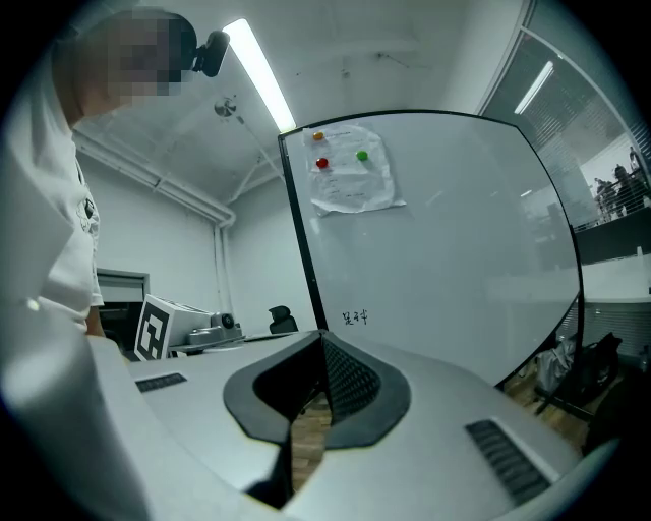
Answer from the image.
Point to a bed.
can't see any bed

